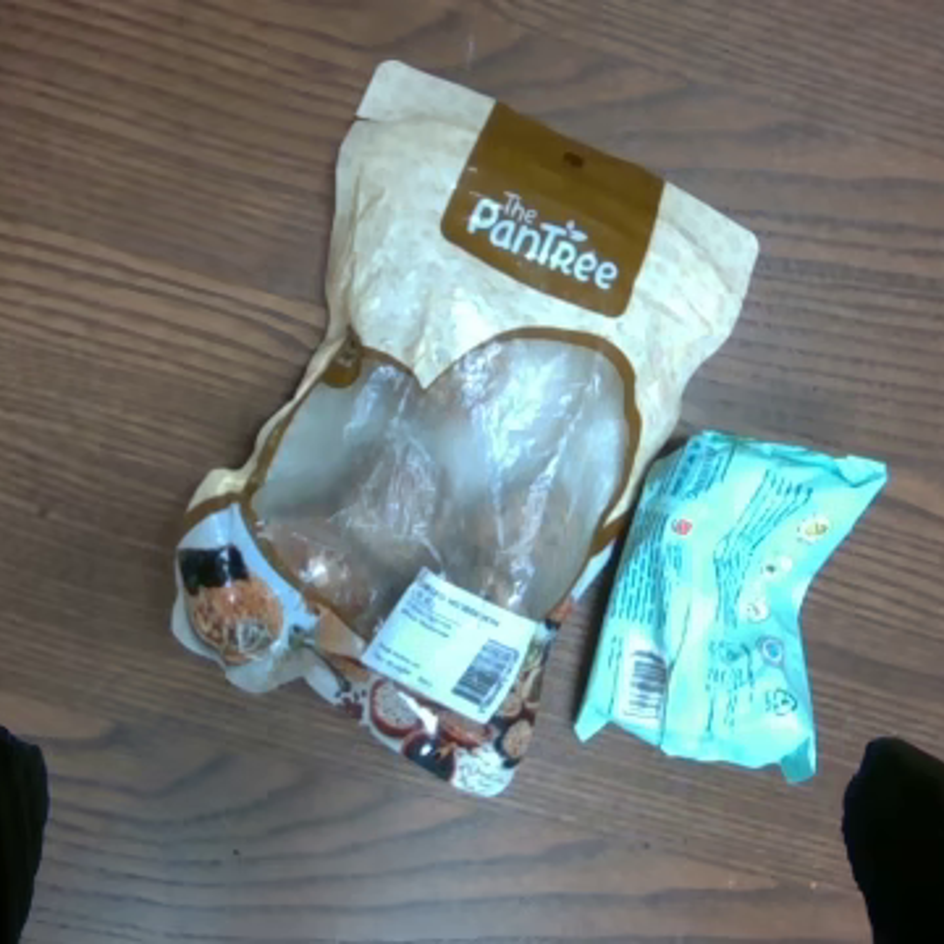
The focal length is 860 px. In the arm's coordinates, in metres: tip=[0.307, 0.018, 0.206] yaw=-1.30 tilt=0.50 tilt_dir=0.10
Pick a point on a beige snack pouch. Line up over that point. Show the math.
Beige snack pouch: at (392, 554)
Spot straight below the gripper: (381, 598)
Offset right in the picture ~ 0.003 m
Offset up in the picture ~ 0.014 m
Picture right, in the arm's axes = (cos(yaw), sin(yaw)) = (cos(-1.30), sin(-1.30)) = (0.267, -0.964)
Picture up, in the arm's axes = (-sin(yaw), cos(yaw)) = (0.964, 0.267)
Move = offset right * picture right + offset up * picture up = 0.003 * (0.267, -0.964) + 0.014 * (0.964, 0.267) = (0.014, 0.001) m
New position = tip + move = (0.307, 0.018) + (0.014, 0.001) = (0.321, 0.019) m
Length of the move = sqrt(0.014**2 + 0.001**2) = 0.014 m
Lined up already (within 0.02 m)? 0.014 < 0.02, so yes
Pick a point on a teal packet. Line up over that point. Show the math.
Teal packet: at (753, 507)
Spot straight below the gripper: (381, 598)
Offset right in the picture ~ 0.124 m
Offset up in the picture ~ 0.031 m
Picture right, in the arm's axes = (cos(yaw), sin(yaw)) = (cos(-1.30), sin(-1.30)) = (0.267, -0.964)
Picture up, in the arm's axes = (-sin(yaw), cos(yaw)) = (0.964, 0.267)
Move = offset right * picture right + offset up * picture up = 0.124 * (0.267, -0.964) + 0.031 * (0.964, 0.267) = (0.063, -0.111) m
New position = tip + move = (0.307, 0.018) + (0.063, -0.111) = (0.370, -0.093) m
Length of the move = sqrt(0.063**2 + (-0.111)**2) = 0.128 m
Lined up already (within 0.02 m)? 0.128 >= 0.02, so no
